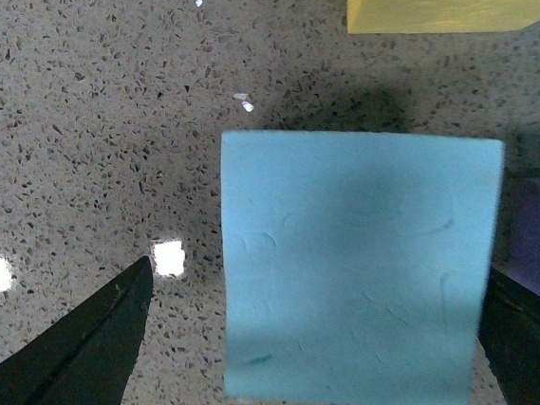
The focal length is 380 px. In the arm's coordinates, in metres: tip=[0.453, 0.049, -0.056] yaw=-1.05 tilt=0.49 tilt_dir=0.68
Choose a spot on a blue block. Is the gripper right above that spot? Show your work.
Blue block: at (359, 263)
Where the gripper would land: (298, 266)
Gap right in the picture: about 0.013 m
Gap up in the picture: about 0.008 m
Picture right, in the arm's axes = (cos(yaw), sin(yaw)) = (cos(-1.05), sin(-1.05)) = (0.498, -0.867)
Picture up, in the arm's axes = (-sin(yaw), cos(yaw)) = (0.867, 0.498)
Move = gap right * picture right + gap up * picture up = 0.013 * (0.498, -0.867) + 0.008 * (0.867, 0.498) = (0.013, -0.007) m
Target = tip + move = (0.453, 0.049) + (0.013, -0.007) = (0.466, 0.042) m
Length of the move = sqrt(0.013^2 + (-0.007)^2) = 0.015 m
Lined up (within 0.02 m)? 0.015 < 0.02, so yes
